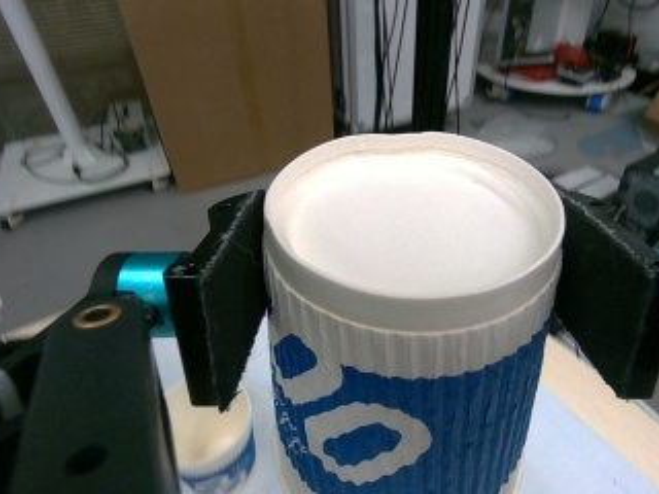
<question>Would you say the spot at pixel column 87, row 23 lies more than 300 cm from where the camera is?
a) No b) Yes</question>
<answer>a) No</answer>
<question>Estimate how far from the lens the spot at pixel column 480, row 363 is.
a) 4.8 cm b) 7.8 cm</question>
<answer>b) 7.8 cm</answer>
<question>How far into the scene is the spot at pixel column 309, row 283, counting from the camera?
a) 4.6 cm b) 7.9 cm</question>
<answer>b) 7.9 cm</answer>
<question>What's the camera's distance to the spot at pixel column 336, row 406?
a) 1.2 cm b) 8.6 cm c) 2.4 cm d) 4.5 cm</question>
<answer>b) 8.6 cm</answer>
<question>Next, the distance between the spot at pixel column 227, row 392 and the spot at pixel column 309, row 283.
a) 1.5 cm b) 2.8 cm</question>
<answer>b) 2.8 cm</answer>
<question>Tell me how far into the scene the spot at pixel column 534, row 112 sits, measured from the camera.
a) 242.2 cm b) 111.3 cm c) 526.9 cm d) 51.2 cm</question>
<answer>a) 242.2 cm</answer>
